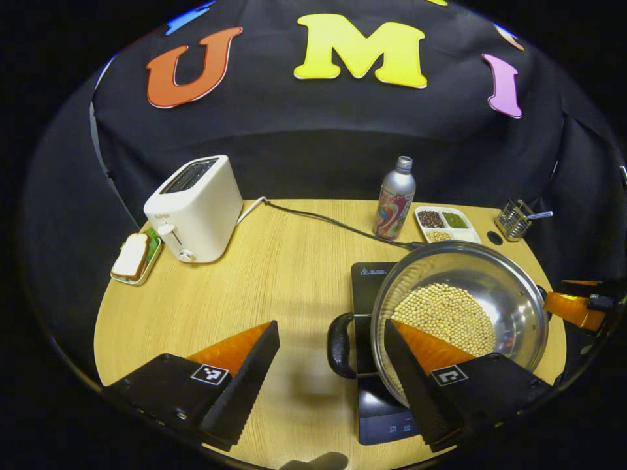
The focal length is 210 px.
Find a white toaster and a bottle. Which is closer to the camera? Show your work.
White toaster: at (194, 205), depth ≈ 22.7 cm
Bottle: at (394, 198), depth ≈ 28.4 cm
Depths: 22.7 < 28.4
Closer: white toaster
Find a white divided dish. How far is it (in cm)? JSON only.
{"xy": [447, 223], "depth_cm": 37.5}
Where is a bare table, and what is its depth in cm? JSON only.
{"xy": [287, 260], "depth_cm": 31.4}
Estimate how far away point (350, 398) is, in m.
0.174
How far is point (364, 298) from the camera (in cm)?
23.2
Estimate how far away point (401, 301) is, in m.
0.250
